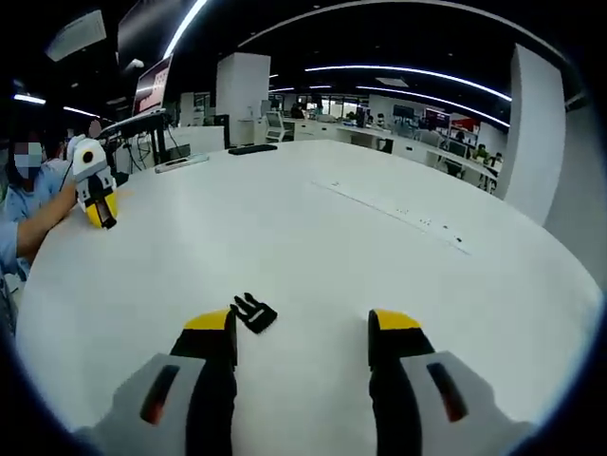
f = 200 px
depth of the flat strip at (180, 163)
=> 450 mm
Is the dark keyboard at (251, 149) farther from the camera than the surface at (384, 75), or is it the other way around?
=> the surface at (384, 75)
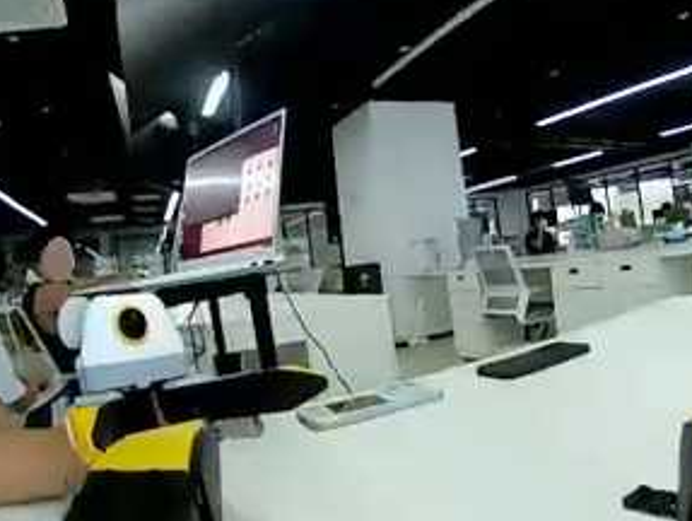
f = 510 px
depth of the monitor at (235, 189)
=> 903 mm
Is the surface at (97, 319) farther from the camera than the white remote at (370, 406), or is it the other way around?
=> the white remote at (370, 406)
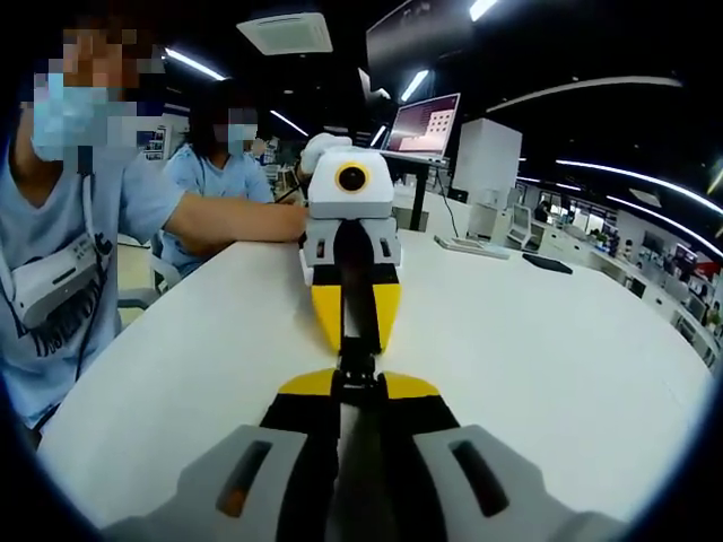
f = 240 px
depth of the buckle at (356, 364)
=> 133 mm
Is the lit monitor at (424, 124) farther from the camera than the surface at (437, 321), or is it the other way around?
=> the lit monitor at (424, 124)
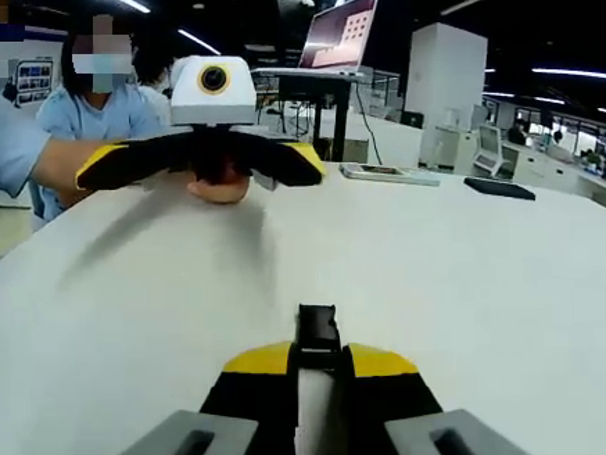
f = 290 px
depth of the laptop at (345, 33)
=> 646 mm
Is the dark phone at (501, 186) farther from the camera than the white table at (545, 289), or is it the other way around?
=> the dark phone
